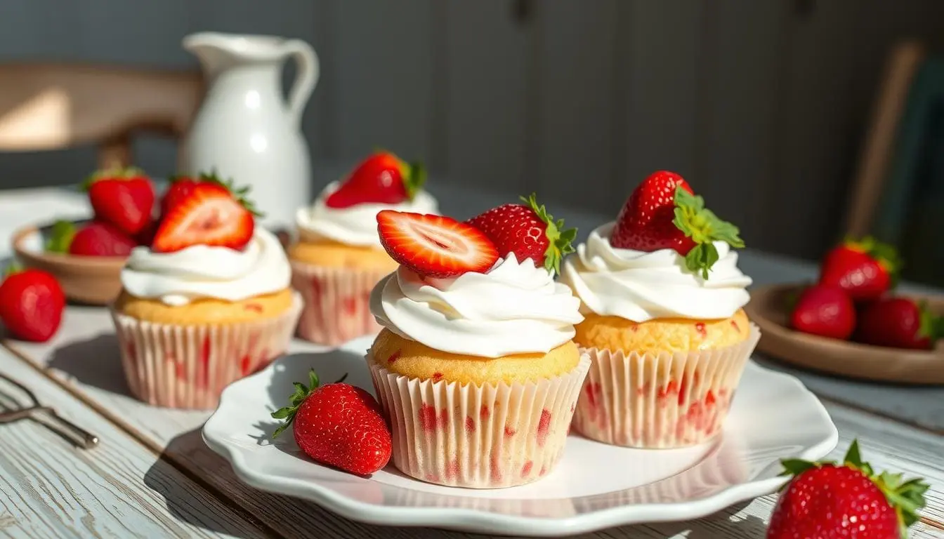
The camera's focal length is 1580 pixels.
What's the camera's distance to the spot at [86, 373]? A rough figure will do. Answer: about 63 cm
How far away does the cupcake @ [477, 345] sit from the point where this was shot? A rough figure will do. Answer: about 51 cm
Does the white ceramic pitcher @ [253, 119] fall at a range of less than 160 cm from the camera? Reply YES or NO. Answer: YES
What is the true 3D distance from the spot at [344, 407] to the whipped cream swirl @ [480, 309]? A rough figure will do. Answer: about 5 cm
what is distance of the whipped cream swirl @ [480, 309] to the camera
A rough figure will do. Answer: about 52 cm
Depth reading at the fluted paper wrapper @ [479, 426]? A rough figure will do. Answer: about 52 cm
